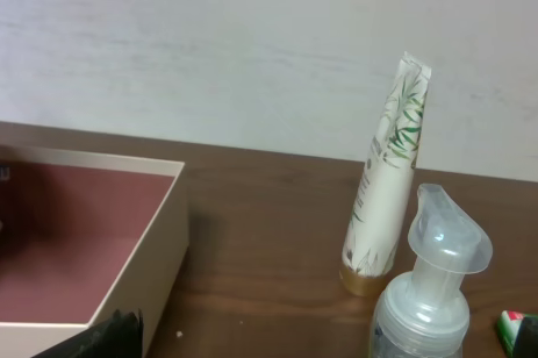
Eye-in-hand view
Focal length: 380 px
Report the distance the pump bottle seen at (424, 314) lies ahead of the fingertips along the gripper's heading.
6.0 cm
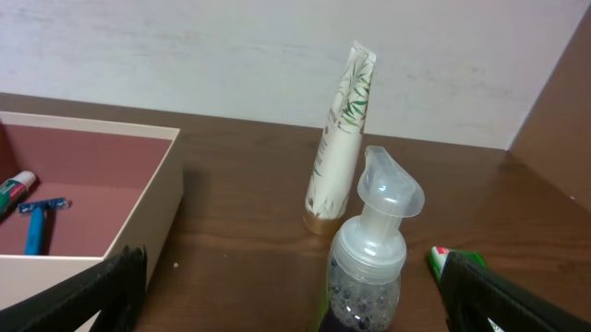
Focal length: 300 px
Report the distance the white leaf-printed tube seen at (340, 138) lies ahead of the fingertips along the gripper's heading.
20.2 cm
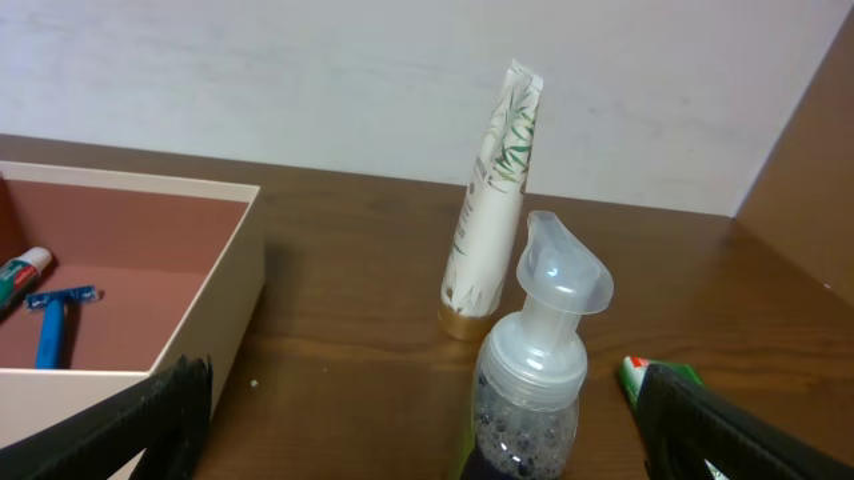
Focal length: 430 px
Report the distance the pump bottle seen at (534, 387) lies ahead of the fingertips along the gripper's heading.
5.5 cm
